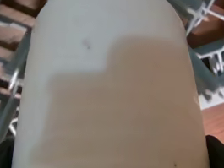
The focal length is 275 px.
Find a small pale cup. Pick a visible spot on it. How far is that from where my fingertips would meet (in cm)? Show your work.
Where the fingertips would meet: at (104, 162), depth: about 9.5 cm
Small pale cup: at (108, 80), depth: about 7.4 cm
Forward = object depth - fingertip depth = 7.4 - 9.5 = -2.1 cm
Right of the fingertips: about 0.1 cm
Down from the fingertips: about -3.0 cm
Straight-line distance = sqrt(forward^2 + right^2 + down^2) = sqrt((-2.1)^2 + 0.1^2 + (-3.0)^2) = 3.7 cm
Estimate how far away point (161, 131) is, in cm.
7.1
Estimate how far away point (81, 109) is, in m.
0.071
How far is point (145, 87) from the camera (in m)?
0.076
